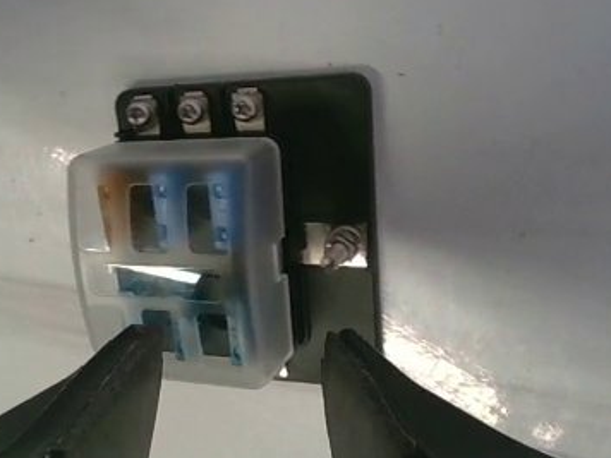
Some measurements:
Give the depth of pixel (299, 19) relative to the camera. 170 millimetres
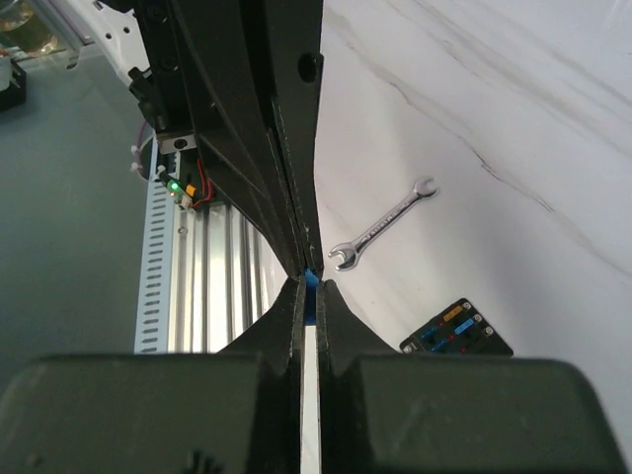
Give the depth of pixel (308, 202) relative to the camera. 152 millimetres
